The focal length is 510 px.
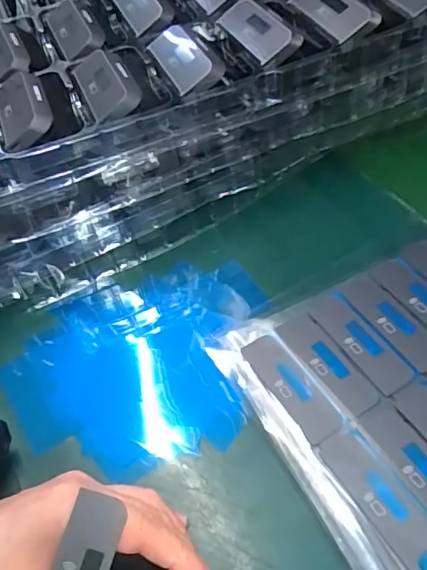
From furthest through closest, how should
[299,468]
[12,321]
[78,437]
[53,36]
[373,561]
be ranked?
[53,36] → [12,321] → [78,437] → [299,468] → [373,561]

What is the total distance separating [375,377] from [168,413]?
0.12 m

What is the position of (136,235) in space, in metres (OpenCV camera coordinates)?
(-0.058, -0.036, 0.378)

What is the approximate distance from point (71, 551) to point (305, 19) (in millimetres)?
374

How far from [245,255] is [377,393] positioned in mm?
137

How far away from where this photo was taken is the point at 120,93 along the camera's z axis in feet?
1.05

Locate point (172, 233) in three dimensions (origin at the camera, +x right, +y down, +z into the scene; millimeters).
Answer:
(-33, -39, 395)

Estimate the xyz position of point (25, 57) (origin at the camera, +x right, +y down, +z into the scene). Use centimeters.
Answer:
(-14.1, -16.9, 37.4)

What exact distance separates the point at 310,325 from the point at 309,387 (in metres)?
0.04

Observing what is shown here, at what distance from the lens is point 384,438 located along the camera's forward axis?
288mm

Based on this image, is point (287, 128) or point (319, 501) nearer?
point (319, 501)

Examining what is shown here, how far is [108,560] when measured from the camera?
0.722 feet

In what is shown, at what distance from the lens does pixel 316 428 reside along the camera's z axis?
292 millimetres

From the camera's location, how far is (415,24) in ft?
1.23

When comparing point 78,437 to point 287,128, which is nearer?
point 78,437

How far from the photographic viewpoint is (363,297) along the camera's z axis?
1.118 ft

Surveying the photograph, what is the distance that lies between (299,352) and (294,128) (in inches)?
6.77

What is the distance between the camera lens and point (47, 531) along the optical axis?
0.22 metres

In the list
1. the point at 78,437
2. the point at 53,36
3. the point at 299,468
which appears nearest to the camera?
the point at 299,468

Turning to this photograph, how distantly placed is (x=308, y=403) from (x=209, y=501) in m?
0.08

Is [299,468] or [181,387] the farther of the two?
[181,387]

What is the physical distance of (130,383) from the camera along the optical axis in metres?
0.33

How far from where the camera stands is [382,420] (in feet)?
0.96
